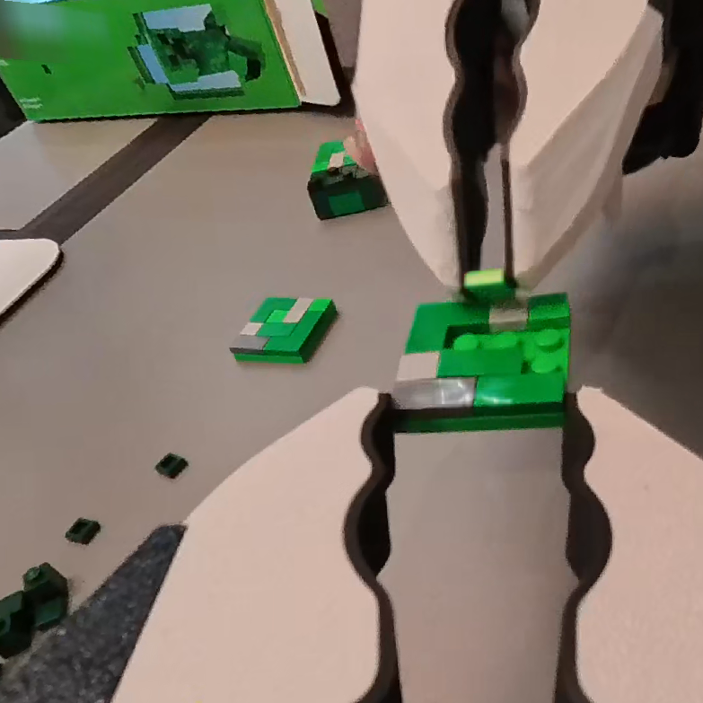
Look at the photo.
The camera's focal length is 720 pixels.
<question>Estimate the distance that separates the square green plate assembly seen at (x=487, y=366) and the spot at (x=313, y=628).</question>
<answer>About 0.069 meters.</answer>
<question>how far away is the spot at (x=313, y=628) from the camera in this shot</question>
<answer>0.077 meters, roughly.</answer>
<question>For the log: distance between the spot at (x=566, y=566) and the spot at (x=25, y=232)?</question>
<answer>Close to 0.397 meters.</answer>
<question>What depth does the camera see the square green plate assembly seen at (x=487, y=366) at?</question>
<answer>That's 0.133 meters.</answer>
